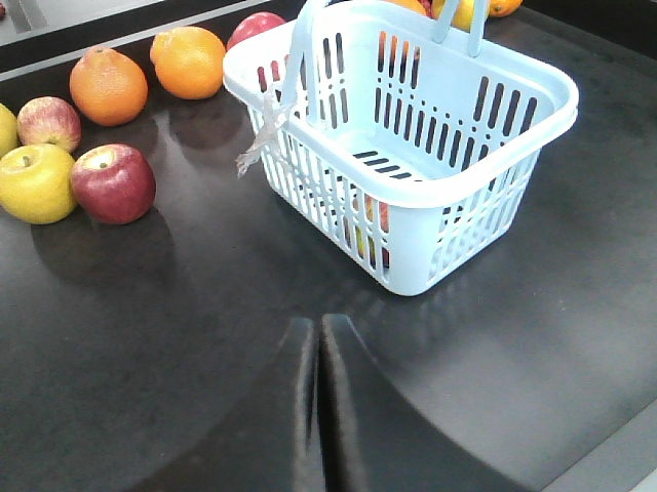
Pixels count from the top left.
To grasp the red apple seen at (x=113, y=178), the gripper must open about 78 mm.
